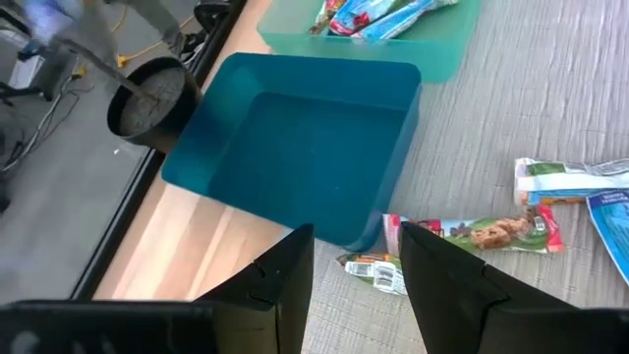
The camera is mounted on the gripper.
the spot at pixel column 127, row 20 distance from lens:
108.7 inches
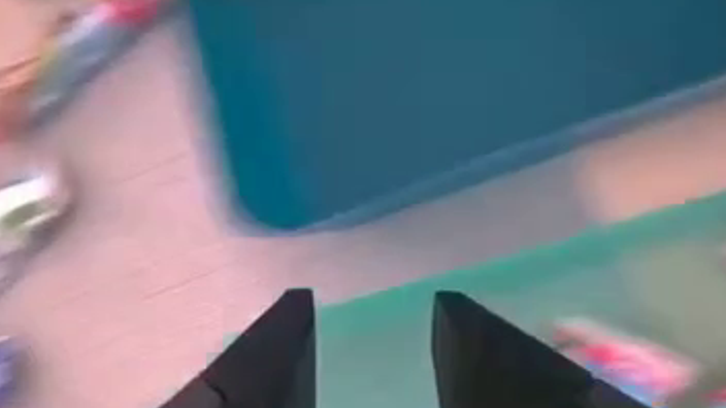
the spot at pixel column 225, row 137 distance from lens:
9.1 inches
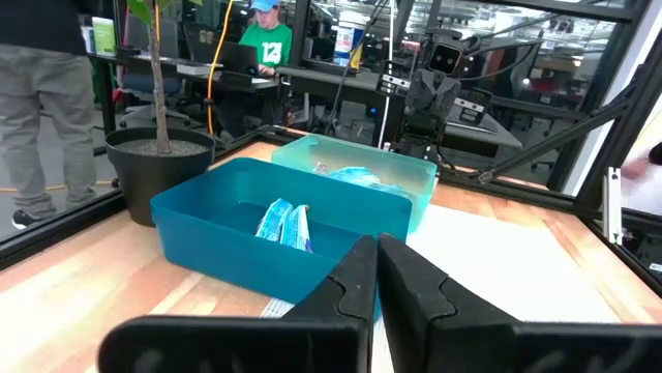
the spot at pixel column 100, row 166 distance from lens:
100.5 inches
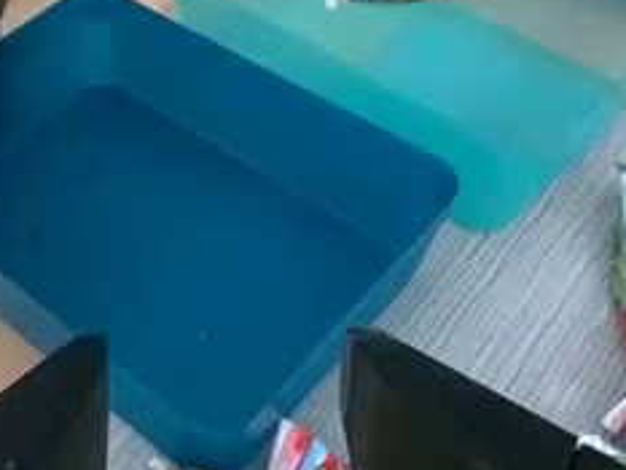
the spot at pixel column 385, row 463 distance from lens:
3.6 inches
